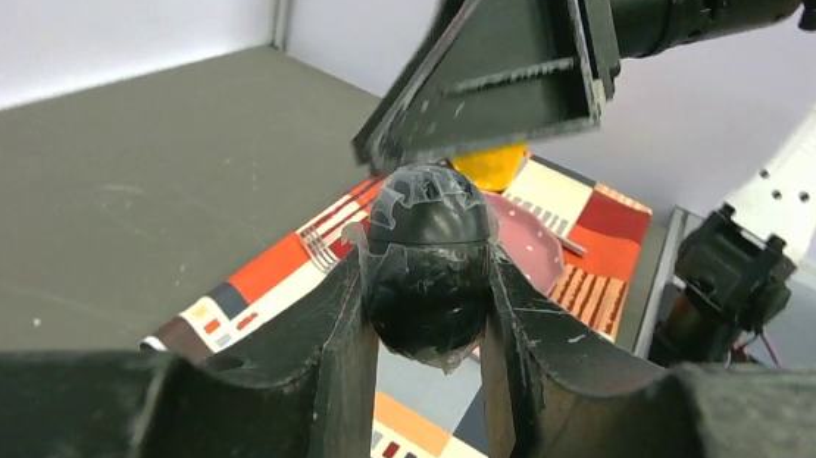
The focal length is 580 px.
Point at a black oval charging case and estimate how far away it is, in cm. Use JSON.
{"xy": [425, 217], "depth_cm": 11.1}
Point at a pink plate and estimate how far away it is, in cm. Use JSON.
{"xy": [543, 247], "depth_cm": 63.4}
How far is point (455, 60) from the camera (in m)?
0.202
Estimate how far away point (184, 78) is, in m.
0.810
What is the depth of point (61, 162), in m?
0.584
